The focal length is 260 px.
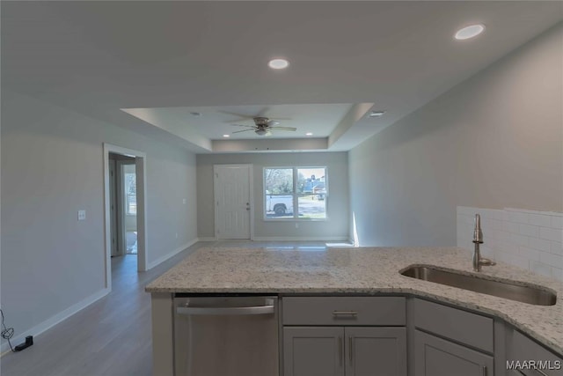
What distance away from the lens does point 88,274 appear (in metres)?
3.26

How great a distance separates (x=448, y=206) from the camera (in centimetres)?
255

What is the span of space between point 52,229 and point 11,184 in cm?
63

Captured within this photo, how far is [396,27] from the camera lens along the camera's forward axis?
151 centimetres

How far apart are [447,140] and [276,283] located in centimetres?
217

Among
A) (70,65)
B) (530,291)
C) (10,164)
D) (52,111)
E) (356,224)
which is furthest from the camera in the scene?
(356,224)

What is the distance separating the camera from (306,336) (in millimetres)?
1422

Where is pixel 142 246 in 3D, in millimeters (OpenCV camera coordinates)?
(-2384, 1014, 4523)

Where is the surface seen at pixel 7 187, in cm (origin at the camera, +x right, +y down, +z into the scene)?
(-242, -1, 232)

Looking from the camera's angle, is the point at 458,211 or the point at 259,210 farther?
the point at 259,210

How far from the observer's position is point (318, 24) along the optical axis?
146cm

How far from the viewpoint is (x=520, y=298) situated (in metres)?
1.52

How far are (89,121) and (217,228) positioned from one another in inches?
168

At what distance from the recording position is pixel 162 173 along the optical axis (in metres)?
5.18

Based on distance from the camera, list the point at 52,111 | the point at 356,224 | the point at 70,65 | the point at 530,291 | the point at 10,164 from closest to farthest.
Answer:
the point at 530,291 → the point at 70,65 → the point at 10,164 → the point at 52,111 → the point at 356,224

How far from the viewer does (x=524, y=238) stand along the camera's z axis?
1681 millimetres

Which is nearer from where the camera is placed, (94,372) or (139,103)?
(94,372)

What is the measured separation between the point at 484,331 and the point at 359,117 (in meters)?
2.86

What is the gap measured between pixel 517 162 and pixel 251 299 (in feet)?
6.29

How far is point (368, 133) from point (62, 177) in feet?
14.1

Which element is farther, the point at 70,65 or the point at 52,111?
the point at 52,111

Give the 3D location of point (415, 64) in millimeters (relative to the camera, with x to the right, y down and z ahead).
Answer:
(1007, -925, 1974)

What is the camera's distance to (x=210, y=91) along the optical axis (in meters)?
2.47
